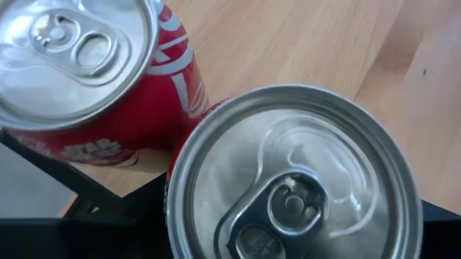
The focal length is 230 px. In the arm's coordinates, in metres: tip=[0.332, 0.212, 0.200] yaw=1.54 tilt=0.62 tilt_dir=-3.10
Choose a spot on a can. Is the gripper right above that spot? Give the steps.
Can: at (292, 186)
Where the gripper would land: (254, 172)
Gap right in the picture ≈ 0.008 m
Gap up in the picture ≈ -0.009 m
Picture right, in the arm's axes = (cos(yaw), sin(yaw)) = (cos(1.54), sin(1.54)) = (0.031, 1.000)
Picture up, in the arm's axes = (-sin(yaw), cos(yaw)) = (-1.000, 0.031)
Move = gap right × picture right + gap up × picture up = 0.008 × (0.031, 1.000) + (-0.009) × (-1.000, 0.031) = (0.009, 0.008) m
Target = tip + move = (0.332, 0.212) + (0.009, 0.008) = (0.341, 0.220) m
Distance to move = √(0.009² + 0.008²) = 0.012 m
Lined up (within 0.02 m)? 0.012 < 0.02, so yes
